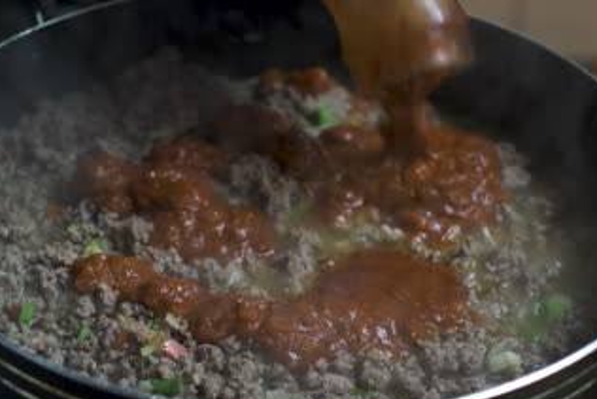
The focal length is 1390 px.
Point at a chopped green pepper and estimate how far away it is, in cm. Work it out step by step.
Location: (545, 316)
Edge pixels: (522, 337), (569, 297)
Apparent size = sqrt((569 - 522)**2 + (337 - 297)**2) = 62 px
Real size ~ 2.2 cm
Distance = focal length * real size / apparent size = 1390 * 2.2 / 62 = 49.3 cm
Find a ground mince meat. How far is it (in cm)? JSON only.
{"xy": [259, 244], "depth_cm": 50.7}
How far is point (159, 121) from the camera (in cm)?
56.9
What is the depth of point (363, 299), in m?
0.473
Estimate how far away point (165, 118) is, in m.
0.570
